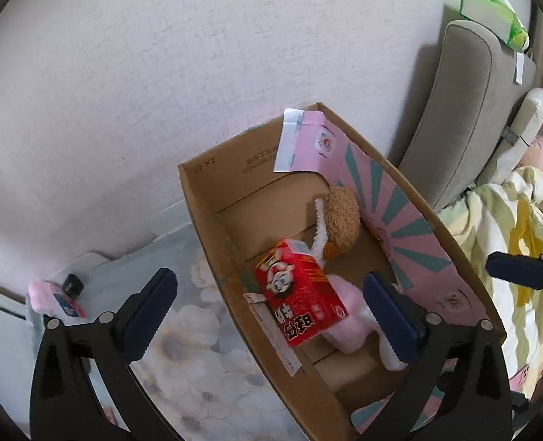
camera to the surface at <322, 172> distance pls
(Unit: cm) Just the number.
=> 28.7
Distance from the surface at <210, 389> to the surface at <290, 231> (cm)? Just the number.
=> 20.0
How far away does the surface at <290, 231> sit from the point where this was shot (cm)? Just the number.
=> 26.2
How far is it from the surface at <111, 349> over to the surface at <387, 105> (cm)? Just the number.
=> 40.8
Checking: how far is the surface at <111, 349> from my camera right now (cm)? Just the number.
=> 4.8
Tell me the distance between the camera and the surface at <414, 91>. (Unit: cm) Just the number.
=> 28.2
What depth does the camera see the surface at <412, 324> at (cm)? Just the number.
=> 6.2
